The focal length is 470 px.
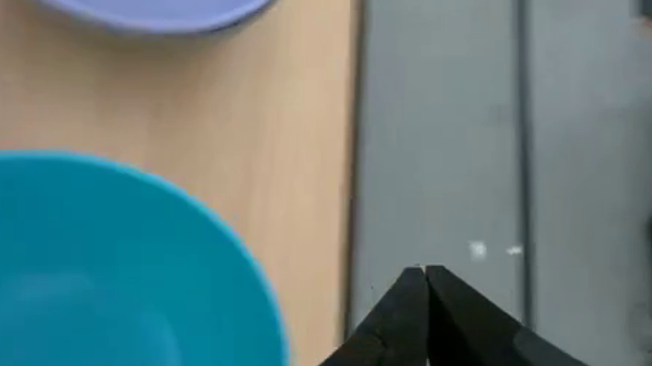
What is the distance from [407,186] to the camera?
1.40 metres

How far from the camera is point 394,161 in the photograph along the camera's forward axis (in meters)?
1.40

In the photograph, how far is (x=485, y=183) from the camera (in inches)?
60.46

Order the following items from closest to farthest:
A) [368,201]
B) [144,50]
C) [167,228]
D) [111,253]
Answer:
[167,228] → [111,253] → [144,50] → [368,201]

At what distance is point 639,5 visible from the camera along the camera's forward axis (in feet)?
6.96

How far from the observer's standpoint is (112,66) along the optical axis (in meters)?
0.28

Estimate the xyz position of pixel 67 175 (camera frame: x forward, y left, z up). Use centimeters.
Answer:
(16.7, 8.6, 0.2)

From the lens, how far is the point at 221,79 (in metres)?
0.30

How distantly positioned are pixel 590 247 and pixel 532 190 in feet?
1.19

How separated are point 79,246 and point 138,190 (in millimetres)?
57

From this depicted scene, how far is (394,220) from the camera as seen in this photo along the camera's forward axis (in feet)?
4.47

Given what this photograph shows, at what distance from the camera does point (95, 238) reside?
0.20 meters

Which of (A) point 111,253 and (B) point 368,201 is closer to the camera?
(A) point 111,253

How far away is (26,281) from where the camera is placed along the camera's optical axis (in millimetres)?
209

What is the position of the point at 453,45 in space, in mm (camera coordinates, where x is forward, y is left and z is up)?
(1583, -436, 465)

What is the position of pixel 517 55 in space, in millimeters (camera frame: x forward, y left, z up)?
(1712, -716, 474)

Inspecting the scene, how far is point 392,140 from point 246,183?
115.4 cm

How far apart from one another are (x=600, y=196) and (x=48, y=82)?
6.445 feet

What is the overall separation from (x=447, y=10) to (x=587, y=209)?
3.029ft

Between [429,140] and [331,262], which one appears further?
[429,140]

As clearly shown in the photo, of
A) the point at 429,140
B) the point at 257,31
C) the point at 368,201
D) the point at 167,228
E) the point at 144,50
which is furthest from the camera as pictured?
the point at 429,140

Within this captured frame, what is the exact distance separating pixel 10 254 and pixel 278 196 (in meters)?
0.14

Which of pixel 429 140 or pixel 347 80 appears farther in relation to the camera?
pixel 429 140
